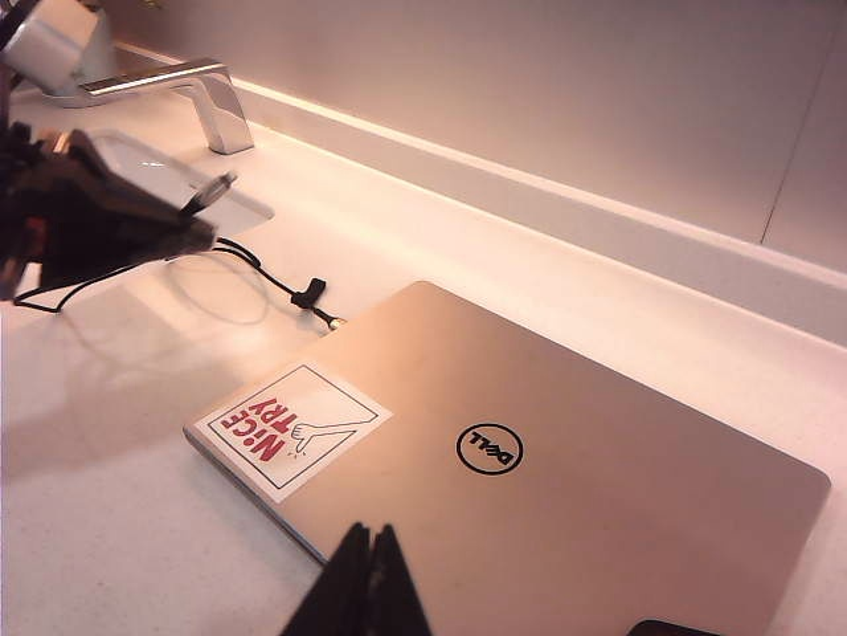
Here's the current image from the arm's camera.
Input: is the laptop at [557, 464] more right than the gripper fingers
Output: yes
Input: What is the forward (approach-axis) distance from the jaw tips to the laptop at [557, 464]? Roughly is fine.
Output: roughly 20 centimetres
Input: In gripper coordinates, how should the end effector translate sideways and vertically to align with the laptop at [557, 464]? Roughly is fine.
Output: right: 8 centimetres, then down: 18 centimetres
